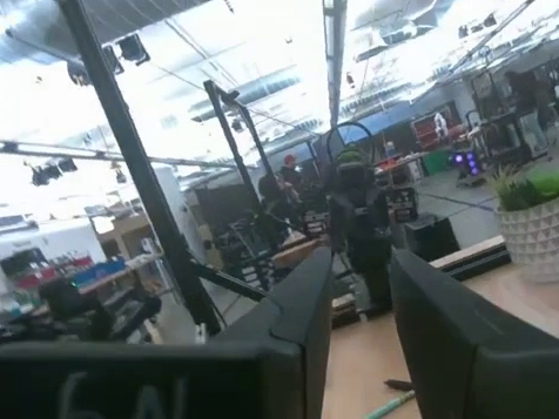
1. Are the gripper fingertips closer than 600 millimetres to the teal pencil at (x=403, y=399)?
Yes.
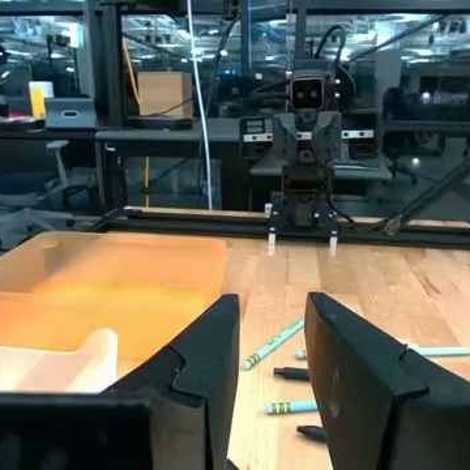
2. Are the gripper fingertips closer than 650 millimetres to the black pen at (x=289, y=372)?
Yes.
